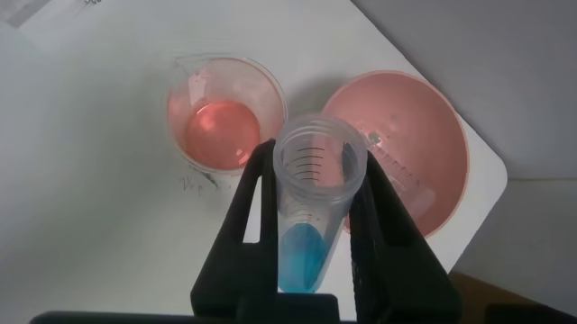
1. I'd like the distance from the camera to the bowl @ (407, 143). [centimetres] Return JSON.
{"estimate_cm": 30.6}
2. What's the depth to pixel (109, 86) (centimetres)? Return JSON.
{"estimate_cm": 26.7}
3. When you look at this picture and think about how far things are from the camera, which would you say is nearer, pixel (393, 209) or pixel (189, 162)? Return JSON.
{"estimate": "pixel (393, 209)"}
4. Tell me how far into the scene pixel (171, 88) sits, measured from the camera. [centimetres] Return JSON.
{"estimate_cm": 27.9}
5. If I'm looking through this camera, how far away is pixel (194, 139) (centimetres)? Return JSON.
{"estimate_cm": 27.9}
6. i need the depth for pixel (244, 150)
[centimetres] Return JSON.
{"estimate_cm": 29.0}
